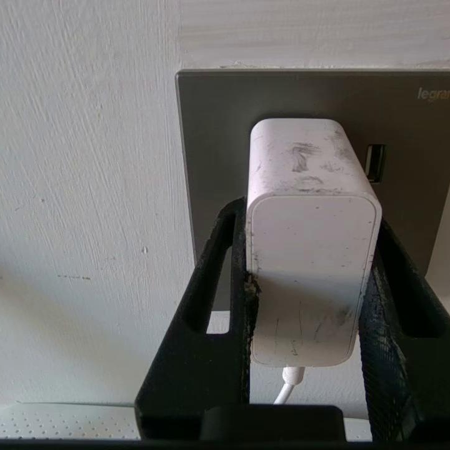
physical length of the white adapter (mm):
71
farther item, the router vs the white adapter:
router
the white adapter grasp width (mm):
30
the dark grey wall socket distance from lens (mm):
118
